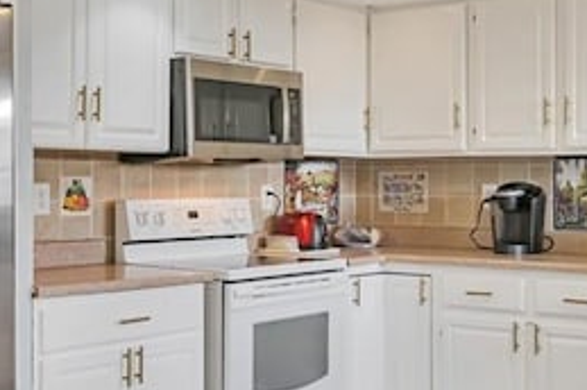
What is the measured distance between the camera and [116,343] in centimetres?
353

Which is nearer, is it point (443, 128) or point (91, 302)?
point (91, 302)

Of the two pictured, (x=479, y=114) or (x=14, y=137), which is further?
(x=479, y=114)

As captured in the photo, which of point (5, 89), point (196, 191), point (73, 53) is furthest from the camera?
point (196, 191)

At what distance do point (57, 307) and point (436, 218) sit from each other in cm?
249

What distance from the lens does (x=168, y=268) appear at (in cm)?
399

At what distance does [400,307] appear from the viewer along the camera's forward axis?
15.3ft

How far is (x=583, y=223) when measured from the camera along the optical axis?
15.8 feet

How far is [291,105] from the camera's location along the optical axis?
4.61 m

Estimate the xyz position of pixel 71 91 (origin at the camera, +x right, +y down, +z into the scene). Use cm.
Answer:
(-78, -36, 374)

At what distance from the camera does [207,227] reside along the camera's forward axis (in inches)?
181

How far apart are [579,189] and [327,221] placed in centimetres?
129

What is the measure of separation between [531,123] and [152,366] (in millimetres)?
2044

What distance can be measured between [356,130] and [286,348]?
1.42m

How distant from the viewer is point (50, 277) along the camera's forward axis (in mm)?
3606

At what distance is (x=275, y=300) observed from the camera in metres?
4.05

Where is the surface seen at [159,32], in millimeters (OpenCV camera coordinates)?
(-514, -625, 4065)

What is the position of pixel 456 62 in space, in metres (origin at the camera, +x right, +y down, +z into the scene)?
(0.77, -0.62, 4.88)

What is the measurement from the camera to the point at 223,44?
4348 millimetres

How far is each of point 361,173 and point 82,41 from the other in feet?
7.11

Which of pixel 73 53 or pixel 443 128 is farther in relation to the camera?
pixel 443 128

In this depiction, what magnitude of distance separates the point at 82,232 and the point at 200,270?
58 centimetres

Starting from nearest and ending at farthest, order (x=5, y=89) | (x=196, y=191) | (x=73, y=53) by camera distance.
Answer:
(x=5, y=89), (x=73, y=53), (x=196, y=191)
